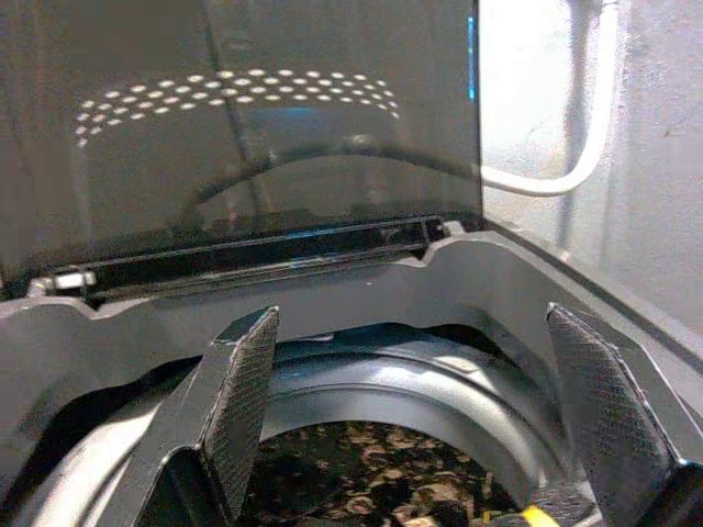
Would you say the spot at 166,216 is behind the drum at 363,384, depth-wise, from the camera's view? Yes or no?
no
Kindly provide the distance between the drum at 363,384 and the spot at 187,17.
Close to 15.4 inches.
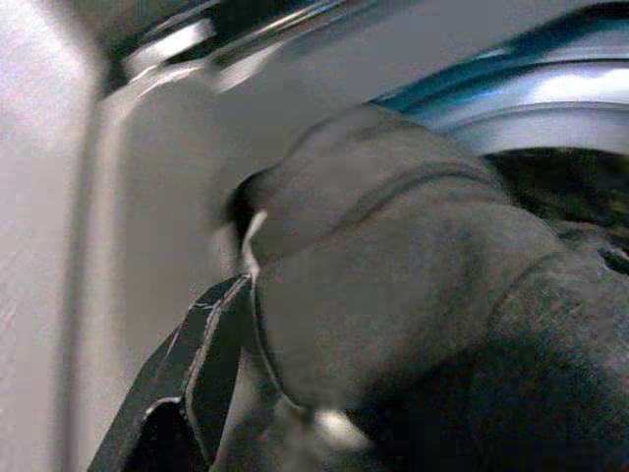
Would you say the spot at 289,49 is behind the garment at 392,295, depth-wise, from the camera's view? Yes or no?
yes
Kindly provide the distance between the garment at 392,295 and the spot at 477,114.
Close to 12.9 inches.
